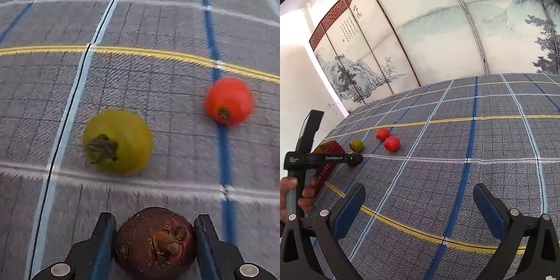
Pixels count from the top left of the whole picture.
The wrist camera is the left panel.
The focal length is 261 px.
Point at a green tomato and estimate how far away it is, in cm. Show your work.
Position in the image: (117, 141)
Edge pixels: (82, 141), (152, 141)
Apparent size = 152 − 82 = 70 px
Physical size ≈ 3.5 cm
Distance = focal length × physical size / apparent size = 261 × 3.5 / 70 = 13.1 cm
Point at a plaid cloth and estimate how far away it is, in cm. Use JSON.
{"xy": [161, 27], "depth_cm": 22.8}
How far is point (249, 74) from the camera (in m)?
0.202
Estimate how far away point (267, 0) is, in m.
0.294
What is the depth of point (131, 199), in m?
0.141
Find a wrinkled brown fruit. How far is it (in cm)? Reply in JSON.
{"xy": [155, 245], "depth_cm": 9.7}
